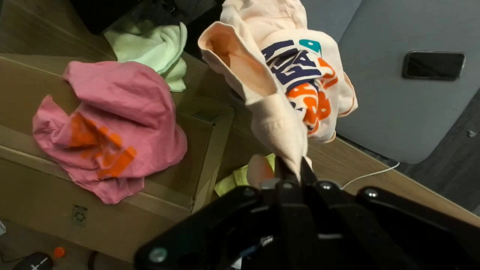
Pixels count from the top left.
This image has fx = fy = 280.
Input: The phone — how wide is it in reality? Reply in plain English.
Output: Just about 0.079 m.
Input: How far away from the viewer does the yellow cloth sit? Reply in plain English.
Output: Around 0.786 m.
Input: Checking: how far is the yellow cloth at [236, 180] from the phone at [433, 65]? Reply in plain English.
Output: Approximately 0.655 m.
